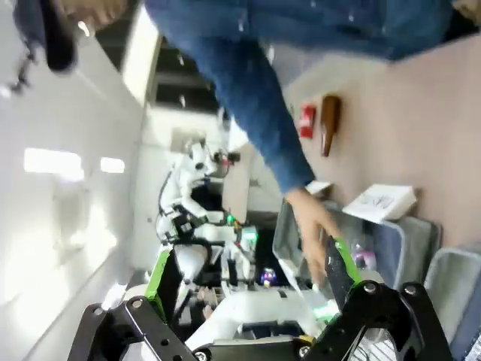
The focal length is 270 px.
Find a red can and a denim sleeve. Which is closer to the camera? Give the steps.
Red can: pixel (308, 114), depth ~ 89.9 cm
Denim sleeve: pixel (243, 75), depth ~ 49.6 cm
Comparison: 49.6 < 89.9
Answer: denim sleeve
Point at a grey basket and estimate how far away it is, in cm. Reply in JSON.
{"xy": [453, 278], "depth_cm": 30.1}
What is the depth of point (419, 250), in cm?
35.8
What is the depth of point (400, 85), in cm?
48.7
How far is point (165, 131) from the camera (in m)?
5.499
